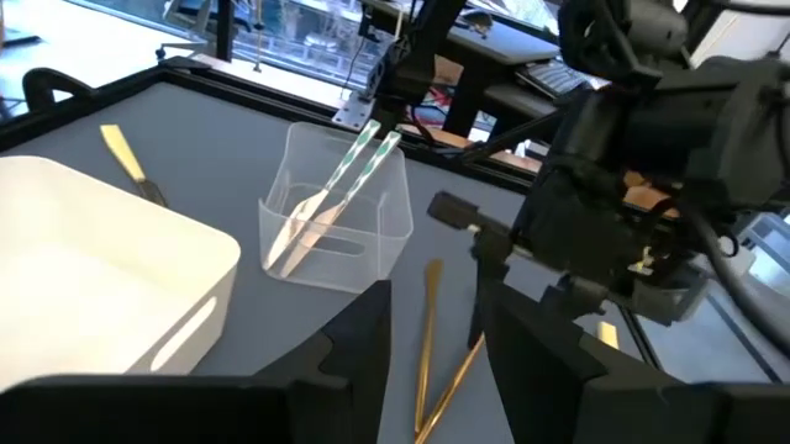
(1) Move the jaws to point at the green-patterned handle at x=372, y=128: how far each way?
A. 4 cm right and 0 cm up
B. 4 cm left and 0 cm up
Solution: B. 4 cm left and 0 cm up
(2) Can you tell how far the green-patterned handle at x=372, y=128 is from the camera?
A. 23 cm
B. 103 cm
C. 48 cm
Solution: C. 48 cm
